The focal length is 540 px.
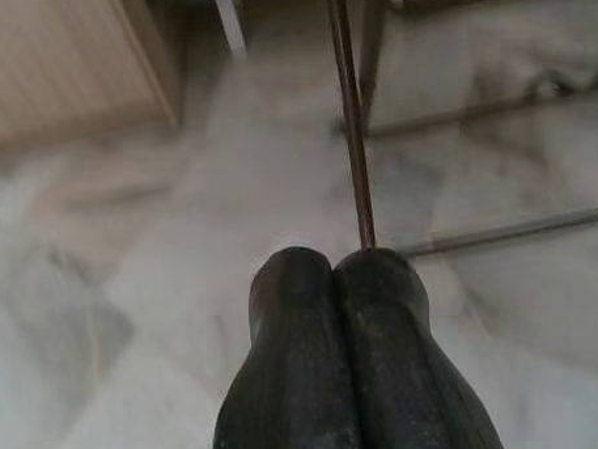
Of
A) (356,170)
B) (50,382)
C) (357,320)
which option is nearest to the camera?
(357,320)

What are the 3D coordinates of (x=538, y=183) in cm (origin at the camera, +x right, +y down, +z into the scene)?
(41.8, -7.0, 91.8)

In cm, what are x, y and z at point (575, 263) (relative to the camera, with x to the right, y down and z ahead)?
(43.5, 6.2, 82.0)

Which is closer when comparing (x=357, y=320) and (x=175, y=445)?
(x=357, y=320)

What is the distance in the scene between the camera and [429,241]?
879 millimetres

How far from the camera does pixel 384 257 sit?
9.3cm

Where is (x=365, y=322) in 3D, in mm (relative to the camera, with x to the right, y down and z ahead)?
(10, 14, 74)

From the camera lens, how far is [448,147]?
101.5 centimetres

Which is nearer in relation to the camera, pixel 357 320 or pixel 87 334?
pixel 357 320

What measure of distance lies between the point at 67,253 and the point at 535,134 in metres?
0.937

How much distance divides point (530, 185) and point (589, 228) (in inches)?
4.81

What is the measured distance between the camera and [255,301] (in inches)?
3.35

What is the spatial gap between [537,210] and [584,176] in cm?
11.5

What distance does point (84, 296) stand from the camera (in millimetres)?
954

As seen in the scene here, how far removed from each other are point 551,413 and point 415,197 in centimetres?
41.8

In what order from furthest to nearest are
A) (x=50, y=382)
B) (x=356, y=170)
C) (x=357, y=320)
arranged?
(x=50, y=382), (x=356, y=170), (x=357, y=320)

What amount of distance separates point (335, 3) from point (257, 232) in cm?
45.7

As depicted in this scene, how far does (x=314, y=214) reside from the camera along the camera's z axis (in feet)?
3.158

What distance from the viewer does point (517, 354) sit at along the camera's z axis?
75.5 cm

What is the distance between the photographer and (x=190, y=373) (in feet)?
2.690

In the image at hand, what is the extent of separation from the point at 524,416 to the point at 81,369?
689 mm

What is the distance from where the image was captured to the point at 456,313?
80.4 cm

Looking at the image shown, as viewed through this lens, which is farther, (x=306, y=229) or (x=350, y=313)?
(x=306, y=229)
